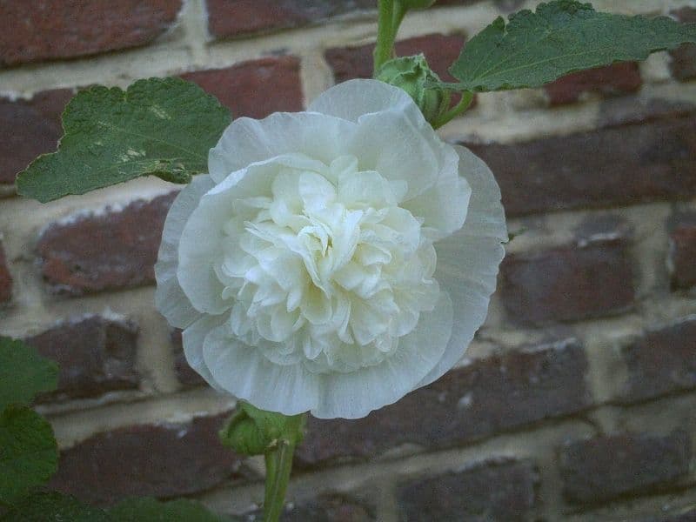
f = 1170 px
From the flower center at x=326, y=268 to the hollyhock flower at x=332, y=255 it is 4 mm.
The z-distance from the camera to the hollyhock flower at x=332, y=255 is 326 mm.
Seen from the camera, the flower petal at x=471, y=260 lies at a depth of 353 mm.
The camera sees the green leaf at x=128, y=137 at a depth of 372 mm.
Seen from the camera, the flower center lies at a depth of 327 mm.
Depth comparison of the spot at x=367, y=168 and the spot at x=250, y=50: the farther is the spot at x=250, y=50.
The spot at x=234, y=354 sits 352 mm from the camera.
